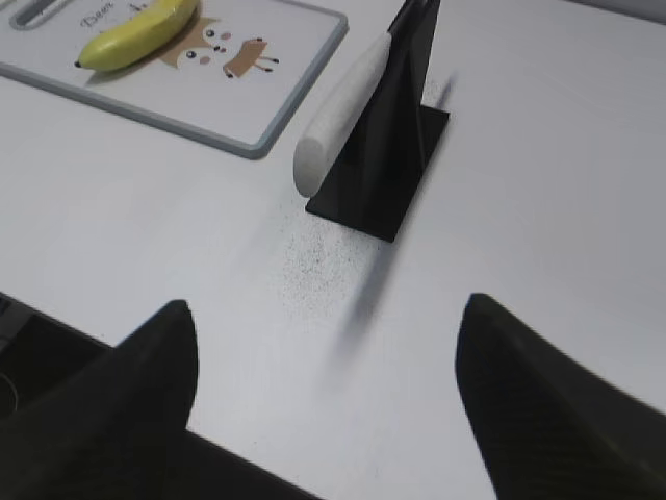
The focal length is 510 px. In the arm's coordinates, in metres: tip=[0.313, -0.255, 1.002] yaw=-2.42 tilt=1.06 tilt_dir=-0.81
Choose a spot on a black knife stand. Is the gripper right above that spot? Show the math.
Black knife stand: pixel (387, 134)
Spot straight below the gripper: below the image
Gap right in the image ≈ 0.039 m
Gap up in the image ≈ 0.237 m
Image right, in the arm's axes = (cos(yaw), sin(yaw)) = (cos(-2.42), sin(-2.42)) = (-0.751, -0.661)
Image up, in the arm's axes = (-sin(yaw), cos(yaw)) = (0.661, -0.751)
Move = gap right × image right + gap up × image up = 0.039 × (-0.751, -0.661) + 0.237 × (0.661, -0.751) = (0.127, -0.204) m
Goal = tip + move = (0.313, -0.255) + (0.127, -0.204) = (0.440, -0.459) m
Distance to move = √(0.127² + (-0.204)²) = 0.240 m
Lined up (within 0.02 m)? 0.240 ≥ 0.02, so no
